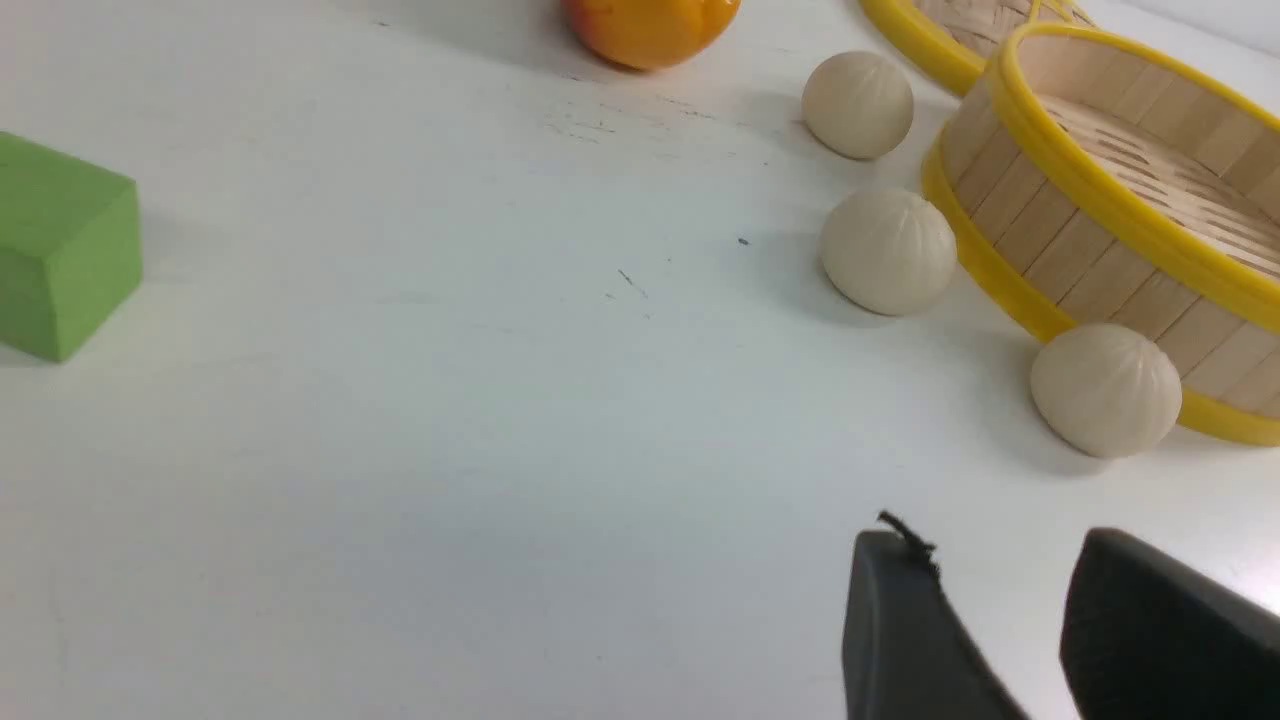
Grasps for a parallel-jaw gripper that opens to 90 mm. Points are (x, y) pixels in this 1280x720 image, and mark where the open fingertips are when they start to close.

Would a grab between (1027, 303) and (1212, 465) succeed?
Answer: No

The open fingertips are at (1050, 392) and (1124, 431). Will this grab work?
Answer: No

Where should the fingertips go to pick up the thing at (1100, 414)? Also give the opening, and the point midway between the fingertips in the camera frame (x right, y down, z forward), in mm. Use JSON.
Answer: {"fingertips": [[1006, 344], [1174, 466]], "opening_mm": 72, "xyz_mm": [164, 12, 337]}

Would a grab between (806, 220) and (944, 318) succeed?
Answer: Yes

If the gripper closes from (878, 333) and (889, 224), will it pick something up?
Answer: Yes

